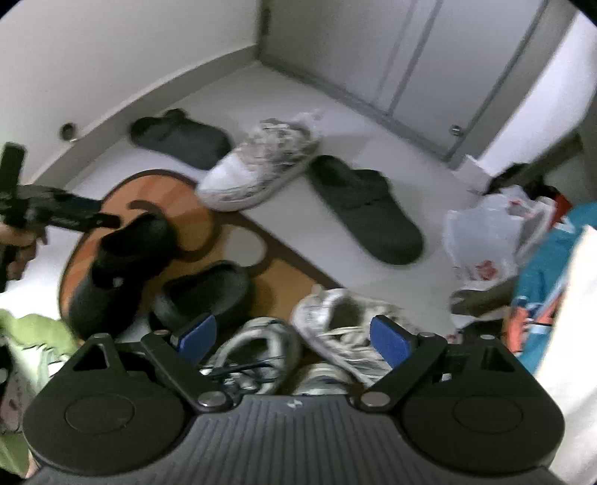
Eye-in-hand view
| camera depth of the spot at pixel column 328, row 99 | 0.74 metres |
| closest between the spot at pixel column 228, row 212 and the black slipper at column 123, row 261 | The black slipper at column 123, row 261 |
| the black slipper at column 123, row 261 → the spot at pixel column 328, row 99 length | 0.70 metres |
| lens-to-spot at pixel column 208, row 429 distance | 0.05 metres |
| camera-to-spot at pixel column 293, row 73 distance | 0.76 metres |
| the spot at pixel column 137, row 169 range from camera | 0.54 metres |
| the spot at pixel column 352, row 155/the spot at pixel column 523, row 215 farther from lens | The spot at pixel column 352, row 155 |
